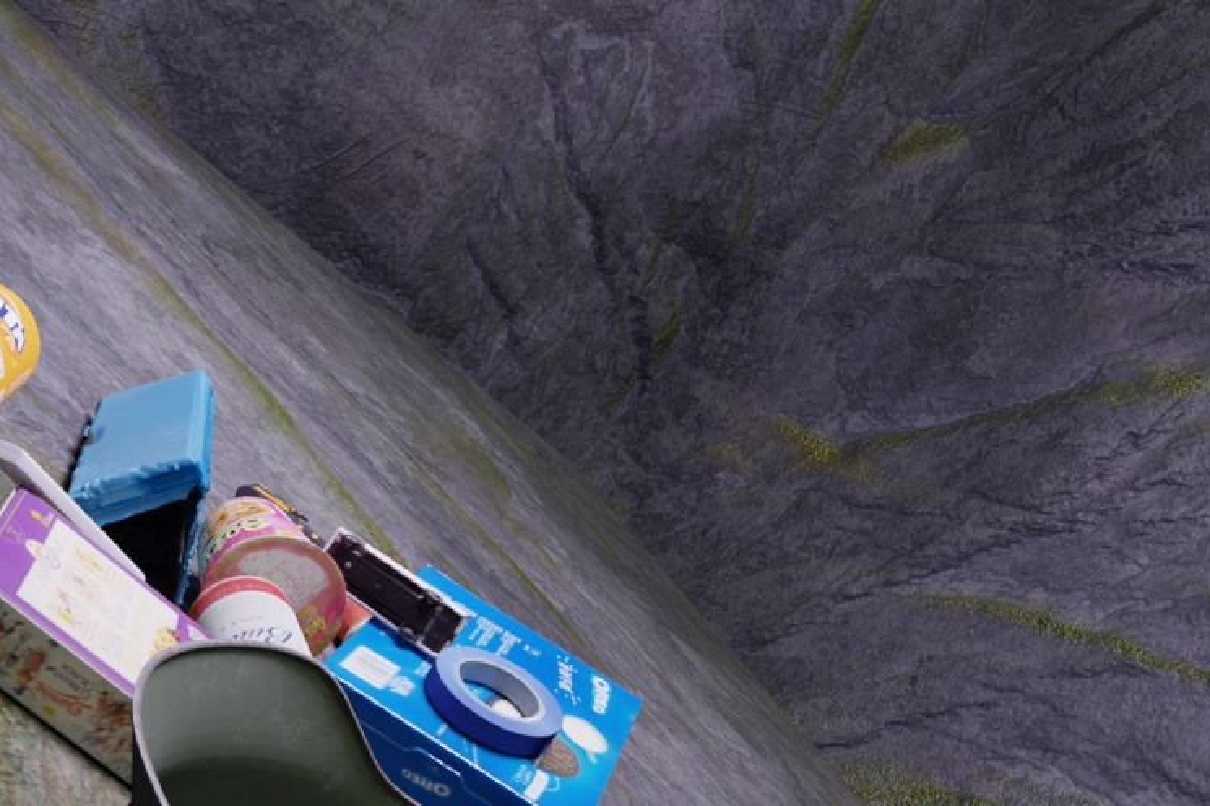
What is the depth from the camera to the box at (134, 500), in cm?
104.1
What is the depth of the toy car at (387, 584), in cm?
101.8
